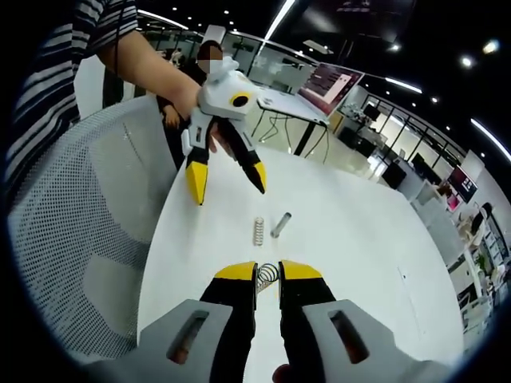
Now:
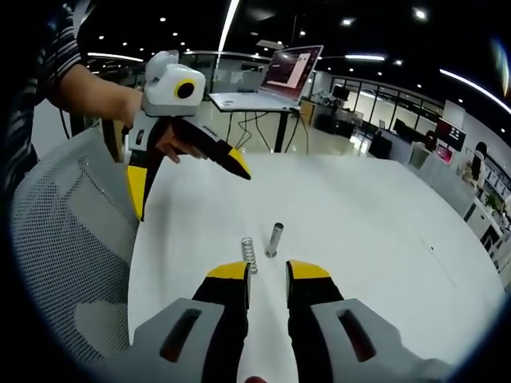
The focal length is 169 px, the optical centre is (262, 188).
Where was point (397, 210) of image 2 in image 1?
[385, 235]
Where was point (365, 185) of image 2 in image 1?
[364, 206]
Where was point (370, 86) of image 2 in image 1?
[401, 114]
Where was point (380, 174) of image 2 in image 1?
[382, 200]
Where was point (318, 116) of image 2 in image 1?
[344, 129]
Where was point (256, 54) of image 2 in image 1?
[300, 52]
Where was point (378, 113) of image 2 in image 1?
[402, 142]
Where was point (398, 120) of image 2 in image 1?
[418, 155]
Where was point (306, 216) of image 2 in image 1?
[309, 216]
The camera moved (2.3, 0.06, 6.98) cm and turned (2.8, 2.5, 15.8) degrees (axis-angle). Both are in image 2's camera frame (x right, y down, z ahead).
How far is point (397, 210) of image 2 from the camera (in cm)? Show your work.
Same point in image 1: (385, 235)
Lens distortion: too large to triangulate
Depth ~ 36.8 cm
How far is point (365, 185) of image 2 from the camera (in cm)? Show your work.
Same point in image 1: (364, 206)
Lens distortion: too large to triangulate
Depth ~ 45.9 cm
